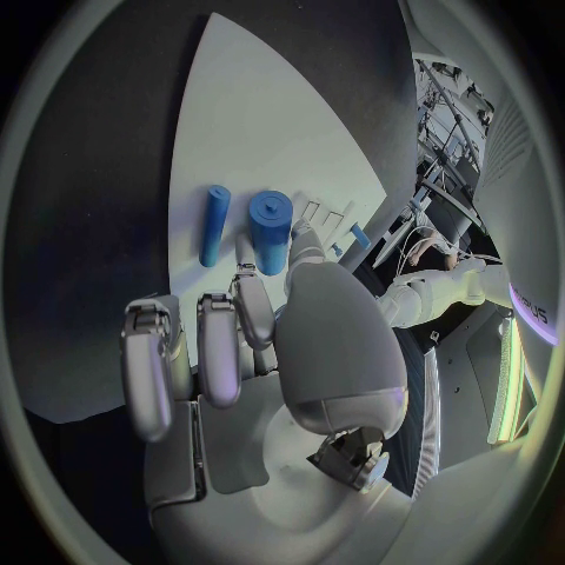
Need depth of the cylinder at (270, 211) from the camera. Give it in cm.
The z-distance from the camera to the cylinder at (270, 211) is 10.9 cm.
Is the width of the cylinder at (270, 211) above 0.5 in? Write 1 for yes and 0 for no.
1
